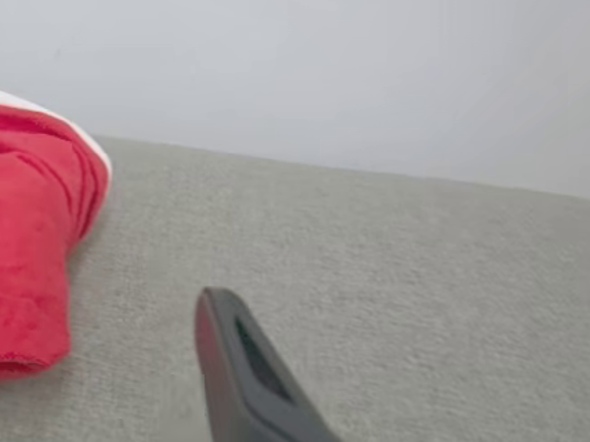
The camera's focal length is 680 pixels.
Between the point at <527, 328> and the point at <484, 212>, the object deeper in the scene is the point at <484, 212>.
The point at <582, 112> has a depth from the camera of 601 millimeters.
The point at <341, 236> has a depth from the camera of 343 millimeters.
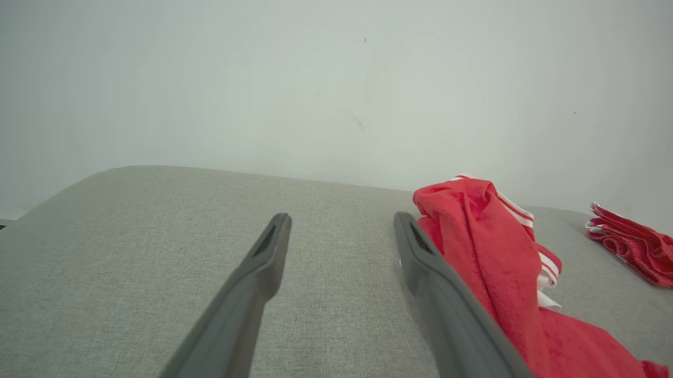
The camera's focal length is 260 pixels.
Between the point at <397, 298> and the point at <588, 46>, the object deeper in the scene is the point at <588, 46>.
The point at <503, 235> has a depth from the camera of 193 millimeters.
The point at <231, 303> has a depth from the camera of 63 millimeters.
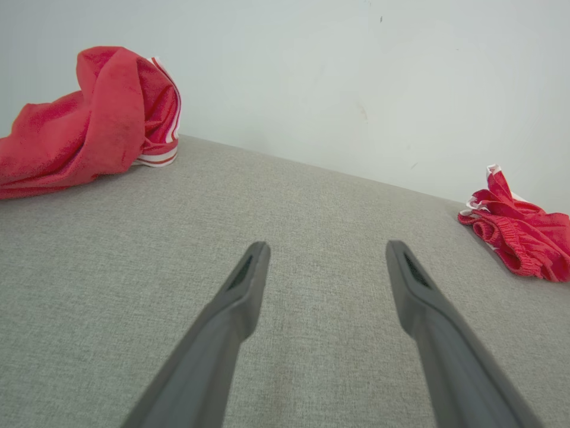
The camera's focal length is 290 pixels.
Between the point at <283, 384> and the point at <533, 311>, the object deeper in the scene is the point at <533, 311>.
The point at <548, 133> has a depth from the camera of 579 millimeters.
The point at <310, 273> has a depth from the camera of 241 millimeters.
